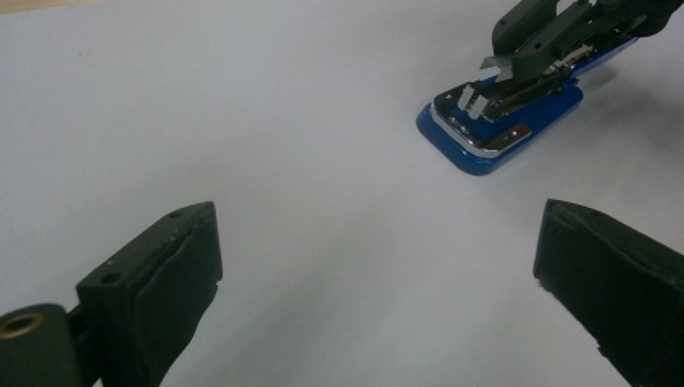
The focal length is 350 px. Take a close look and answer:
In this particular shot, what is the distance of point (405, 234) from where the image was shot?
177mm

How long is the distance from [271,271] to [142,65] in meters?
0.16

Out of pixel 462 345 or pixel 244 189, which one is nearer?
pixel 462 345

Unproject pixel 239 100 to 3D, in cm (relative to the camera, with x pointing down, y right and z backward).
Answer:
(-5.7, -6.3, -21.6)

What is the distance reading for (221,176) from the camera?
0.596 feet

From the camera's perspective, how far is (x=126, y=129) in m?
0.19

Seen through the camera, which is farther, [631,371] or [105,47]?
[105,47]

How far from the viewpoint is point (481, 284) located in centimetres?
16.7

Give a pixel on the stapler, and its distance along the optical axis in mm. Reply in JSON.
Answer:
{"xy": [486, 141], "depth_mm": 202}

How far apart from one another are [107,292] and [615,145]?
0.984ft

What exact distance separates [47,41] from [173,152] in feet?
0.42

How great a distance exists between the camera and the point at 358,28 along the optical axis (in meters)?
0.28

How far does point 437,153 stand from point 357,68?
9.0 centimetres

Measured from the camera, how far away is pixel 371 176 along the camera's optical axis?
0.643 ft

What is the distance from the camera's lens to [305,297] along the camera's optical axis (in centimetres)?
15.2

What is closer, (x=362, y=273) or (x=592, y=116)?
(x=362, y=273)

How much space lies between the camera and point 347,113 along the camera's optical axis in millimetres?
223

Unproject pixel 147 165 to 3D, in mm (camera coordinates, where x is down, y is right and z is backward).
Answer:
(-15, -100, -179)
